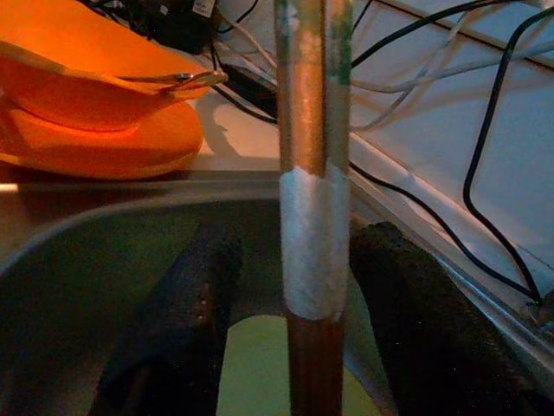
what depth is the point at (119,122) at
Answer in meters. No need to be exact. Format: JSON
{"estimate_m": 0.26}
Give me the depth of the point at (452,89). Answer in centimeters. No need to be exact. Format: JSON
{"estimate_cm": 38}
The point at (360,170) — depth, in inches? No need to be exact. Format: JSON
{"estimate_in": 18}
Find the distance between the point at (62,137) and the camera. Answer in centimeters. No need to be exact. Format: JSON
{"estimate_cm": 24}
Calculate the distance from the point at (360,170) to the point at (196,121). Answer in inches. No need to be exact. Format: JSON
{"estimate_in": 9}
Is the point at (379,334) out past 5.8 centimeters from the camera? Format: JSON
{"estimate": true}
